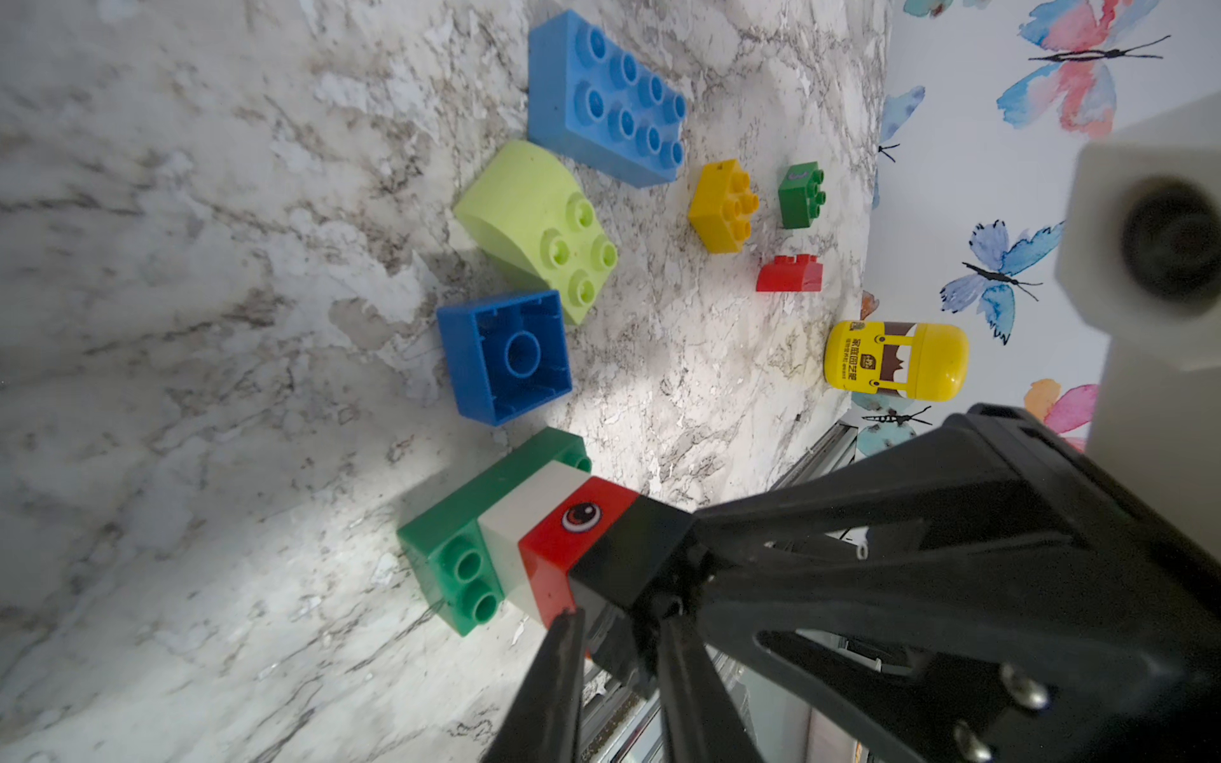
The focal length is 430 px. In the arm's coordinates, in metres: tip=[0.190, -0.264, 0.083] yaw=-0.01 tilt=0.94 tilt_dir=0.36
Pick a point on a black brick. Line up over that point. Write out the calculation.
Black brick: pixel (633, 535)
Going straight down, the gripper lands at: (605, 625)
Error right in the picture ~ 0.017 m
Error up in the picture ~ 0.012 m
Picture right, in the arm's axes = (cos(yaw), sin(yaw)) = (cos(-0.01), sin(-0.01)) = (1.000, -0.010)
Picture up, in the arm's axes = (-sin(yaw), cos(yaw)) = (0.010, 1.000)
Move = error right * picture right + error up * picture up = 0.017 * (1.000, -0.010) + 0.012 * (0.010, 1.000) = (0.017, 0.012) m
Target = tip + move = (0.190, -0.264) + (0.017, 0.012) = (0.207, -0.252) m
Distance to move = sqrt(0.017**2 + 0.012**2) = 0.021 m
Already lined up (within 0.02 m)? 0.021 >= 0.02, so no
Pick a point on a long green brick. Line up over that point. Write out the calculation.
Long green brick: pixel (456, 528)
Going straight down, the gripper lands at: (605, 625)
Error right in the picture ~ -0.004 m
Error up in the picture ~ 0.007 m
Picture right, in the arm's axes = (cos(yaw), sin(yaw)) = (cos(-0.01), sin(-0.01)) = (1.000, -0.010)
Picture up, in the arm's axes = (-sin(yaw), cos(yaw)) = (0.010, 1.000)
Move = error right * picture right + error up * picture up = -0.004 * (1.000, -0.010) + 0.007 * (0.010, 1.000) = (-0.004, 0.007) m
Target = tip + move = (0.190, -0.264) + (-0.004, 0.007) = (0.186, -0.257) m
Distance to move = sqrt((-0.004)**2 + 0.007**2) = 0.008 m
Already lined up (within 0.02 m)? 0.008 < 0.02, so yes
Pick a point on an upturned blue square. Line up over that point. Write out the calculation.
Upturned blue square: pixel (505, 357)
Going straight down, the gripper lands at: (605, 625)
Error right in the picture ~ 0.011 m, ignoring height (the point only appears left of the landing spot because of the viewpoint)
Error up in the picture ~ 0.053 m
Picture right, in the arm's axes = (cos(yaw), sin(yaw)) = (cos(-0.01), sin(-0.01)) = (1.000, -0.010)
Picture up, in the arm's axes = (-sin(yaw), cos(yaw)) = (0.010, 1.000)
Move = error right * picture right + error up * picture up = 0.011 * (1.000, -0.010) + 0.053 * (0.010, 1.000) = (0.012, 0.053) m
Target = tip + move = (0.190, -0.264) + (0.012, 0.053) = (0.202, -0.211) m
Distance to move = sqrt(0.012**2 + 0.053**2) = 0.054 m
Already lined up (within 0.02 m)? 0.054 >= 0.02, so no
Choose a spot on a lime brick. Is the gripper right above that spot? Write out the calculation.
Lime brick: pixel (537, 227)
Going straight down, the gripper lands at: (605, 625)
Error right in the picture ~ 0.027 m, ignoring height (the point only appears left of the landing spot because of the viewpoint)
Error up in the picture ~ 0.089 m
Picture right, in the arm's axes = (cos(yaw), sin(yaw)) = (cos(-0.01), sin(-0.01)) = (1.000, -0.010)
Picture up, in the arm's axes = (-sin(yaw), cos(yaw)) = (0.010, 1.000)
Move = error right * picture right + error up * picture up = 0.027 * (1.000, -0.010) + 0.089 * (0.010, 1.000) = (0.028, 0.089) m
Target = tip + move = (0.190, -0.264) + (0.028, 0.089) = (0.218, -0.175) m
Distance to move = sqrt(0.028**2 + 0.089**2) = 0.093 m
Lined up (within 0.02 m)? 0.093 >= 0.02, so no
